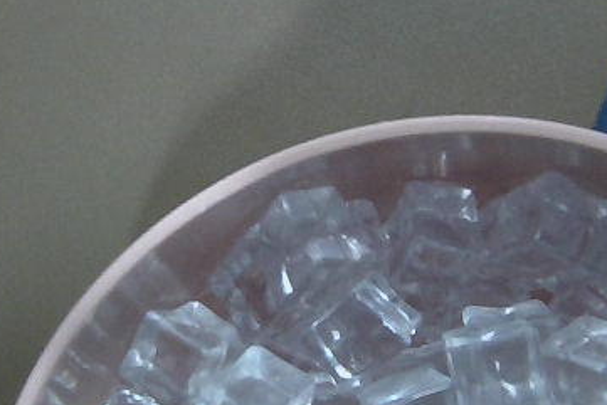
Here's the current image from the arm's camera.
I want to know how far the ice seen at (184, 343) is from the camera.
The camera is 20.0 centimetres from the ice seen at (184, 343).

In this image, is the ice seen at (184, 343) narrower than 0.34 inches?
nope

